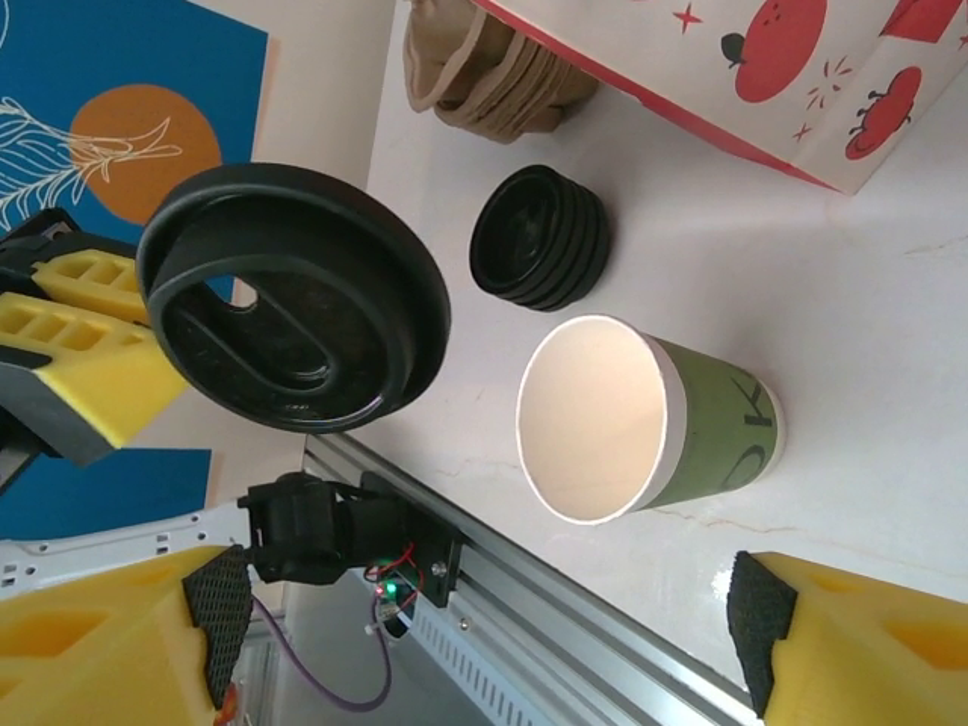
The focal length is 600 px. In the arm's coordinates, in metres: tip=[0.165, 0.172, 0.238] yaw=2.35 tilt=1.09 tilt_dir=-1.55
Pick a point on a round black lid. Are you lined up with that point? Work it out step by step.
Round black lid: at (295, 295)
Where the gripper would land if it went straight down: right of the image
Offset right in the image ≈ -0.064 m
Offset up in the image ≈ 0.059 m
Image right, in the arm's axes = (cos(yaw), sin(yaw)) = (cos(2.35), sin(2.35)) = (-0.703, 0.711)
Image up, in the arm's axes = (-sin(yaw), cos(yaw)) = (-0.711, -0.703)
Move = offset right × image right + offset up × image up = -0.064 × (-0.703, 0.711) + 0.059 × (-0.711, -0.703) = (0.003, -0.087) m
Target = tip + move = (0.165, 0.172) + (0.003, -0.087) = (0.168, 0.085) m
Length of the move = √(0.003² + (-0.087)²) = 0.087 m
Lined up (within 0.02 m)? 0.087 ≥ 0.02, so no
